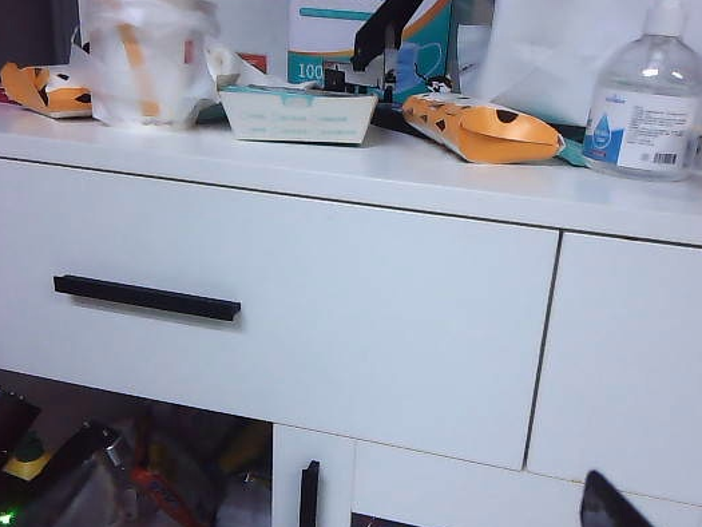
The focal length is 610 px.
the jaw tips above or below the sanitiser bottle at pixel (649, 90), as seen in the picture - below
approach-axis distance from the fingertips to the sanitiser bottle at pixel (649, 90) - 383 mm
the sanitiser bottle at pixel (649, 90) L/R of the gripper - right
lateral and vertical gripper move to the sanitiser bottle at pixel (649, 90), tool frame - right: 184 mm, then down: 57 mm
